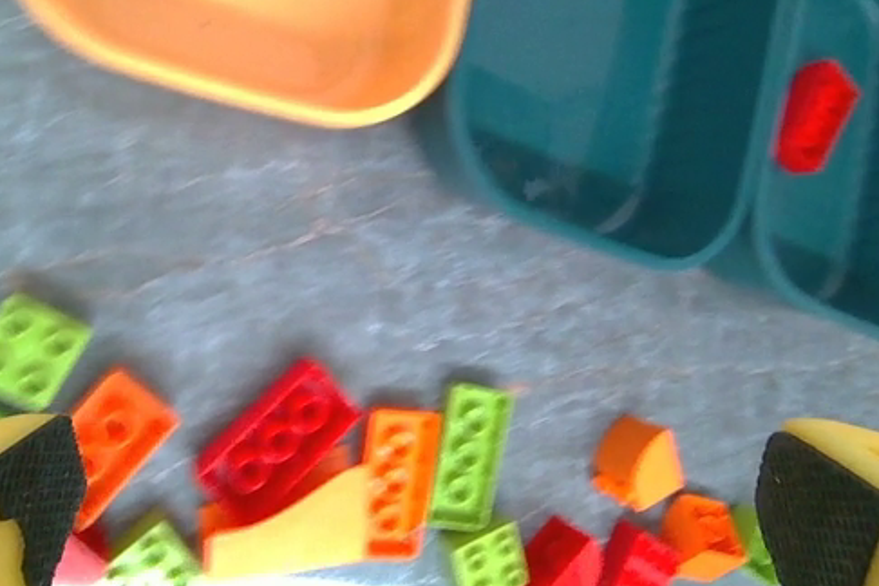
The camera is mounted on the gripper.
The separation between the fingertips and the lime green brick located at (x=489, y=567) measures 273 millimetres.
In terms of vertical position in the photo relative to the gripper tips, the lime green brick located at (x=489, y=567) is further down.
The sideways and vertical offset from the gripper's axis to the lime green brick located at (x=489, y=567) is 33 millimetres to the right and 227 millimetres down.
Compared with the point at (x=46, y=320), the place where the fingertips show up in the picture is lower.
